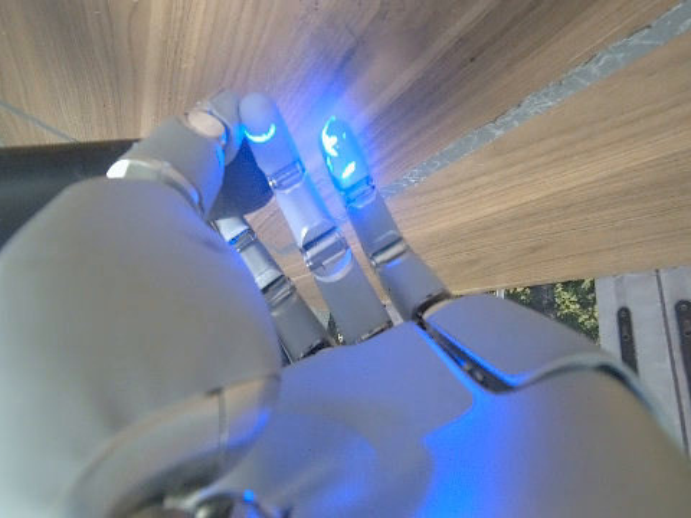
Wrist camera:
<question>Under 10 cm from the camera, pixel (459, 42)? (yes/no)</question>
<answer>no</answer>
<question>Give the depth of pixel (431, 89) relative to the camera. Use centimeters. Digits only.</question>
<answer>25.7</answer>
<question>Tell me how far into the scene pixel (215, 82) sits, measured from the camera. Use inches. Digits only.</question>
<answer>11.6</answer>
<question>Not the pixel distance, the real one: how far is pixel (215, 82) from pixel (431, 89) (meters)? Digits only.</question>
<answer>0.194</answer>
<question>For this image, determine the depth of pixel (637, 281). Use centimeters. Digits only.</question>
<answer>39.3</answer>
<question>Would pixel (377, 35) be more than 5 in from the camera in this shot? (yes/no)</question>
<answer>yes</answer>
